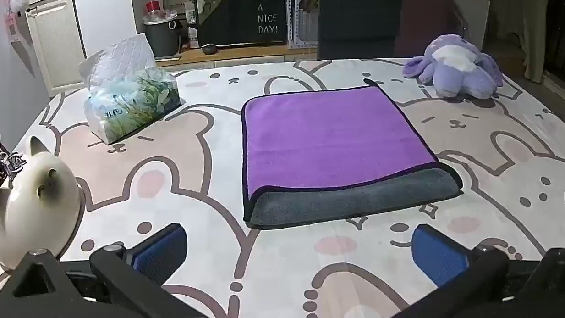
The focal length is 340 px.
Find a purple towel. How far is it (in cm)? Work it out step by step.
Location: (328, 143)
Edge pixels: (242, 164), (428, 146)
Apparent span = sqrt((428 - 242)**2 + (164 - 146)**2) = 187 px
Actual span ~ 30.1 cm
Depth = focal length * actual span / apparent span = 340 * 30.1 / 187 = 54.7 cm
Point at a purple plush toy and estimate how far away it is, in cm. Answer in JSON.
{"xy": [456, 72], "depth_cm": 66.1}
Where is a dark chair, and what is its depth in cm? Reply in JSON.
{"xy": [360, 19], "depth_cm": 139.4}
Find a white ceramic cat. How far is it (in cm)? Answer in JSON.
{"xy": [32, 203], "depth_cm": 31.8}
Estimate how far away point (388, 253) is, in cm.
37.9
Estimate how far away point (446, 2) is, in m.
2.003
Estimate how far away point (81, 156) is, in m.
0.522
